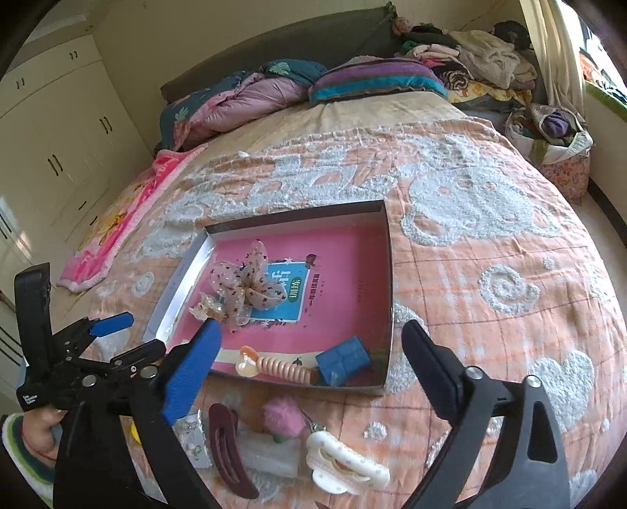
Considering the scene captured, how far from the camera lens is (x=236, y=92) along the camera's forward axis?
103.7 cm

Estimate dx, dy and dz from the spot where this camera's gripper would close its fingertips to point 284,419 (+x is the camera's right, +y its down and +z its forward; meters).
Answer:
(-0.023, 0.097, 0.035)

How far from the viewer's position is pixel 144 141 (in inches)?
83.58

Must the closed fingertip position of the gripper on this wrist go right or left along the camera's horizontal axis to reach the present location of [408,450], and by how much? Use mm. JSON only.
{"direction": "right", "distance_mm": 79}

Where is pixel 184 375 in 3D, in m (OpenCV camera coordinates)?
(-0.050, 0.047, 0.077)

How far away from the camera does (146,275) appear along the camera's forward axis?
0.41 metres

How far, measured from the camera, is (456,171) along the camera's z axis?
35.5cm

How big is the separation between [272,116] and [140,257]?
0.96 meters

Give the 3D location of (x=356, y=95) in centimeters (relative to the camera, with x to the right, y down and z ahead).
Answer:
(19.8, -71.8, 87.9)

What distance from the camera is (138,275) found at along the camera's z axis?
16.76 inches

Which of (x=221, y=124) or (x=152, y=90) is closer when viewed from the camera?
(x=221, y=124)

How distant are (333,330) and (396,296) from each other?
7.4cm

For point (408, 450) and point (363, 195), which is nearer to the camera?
point (408, 450)

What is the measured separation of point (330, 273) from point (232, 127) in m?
1.21

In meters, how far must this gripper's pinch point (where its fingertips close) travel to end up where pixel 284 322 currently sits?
0.14

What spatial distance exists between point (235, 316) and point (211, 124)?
1.23 meters

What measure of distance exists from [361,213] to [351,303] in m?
0.13

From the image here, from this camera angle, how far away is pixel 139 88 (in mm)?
1593

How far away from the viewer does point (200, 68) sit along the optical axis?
4.799 ft

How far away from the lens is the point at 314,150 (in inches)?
22.02

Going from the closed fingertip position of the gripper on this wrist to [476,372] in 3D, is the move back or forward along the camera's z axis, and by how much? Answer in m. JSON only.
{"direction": "back", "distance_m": 0.064}

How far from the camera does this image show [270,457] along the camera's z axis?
0.16m

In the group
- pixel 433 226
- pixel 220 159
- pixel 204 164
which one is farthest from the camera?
pixel 204 164

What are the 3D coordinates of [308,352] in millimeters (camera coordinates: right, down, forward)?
(-3, 95, 226)

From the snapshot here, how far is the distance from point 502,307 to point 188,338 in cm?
37.7

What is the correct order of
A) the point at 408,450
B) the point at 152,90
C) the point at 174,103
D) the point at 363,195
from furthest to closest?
the point at 152,90, the point at 174,103, the point at 363,195, the point at 408,450

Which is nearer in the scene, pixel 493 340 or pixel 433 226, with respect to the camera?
pixel 493 340
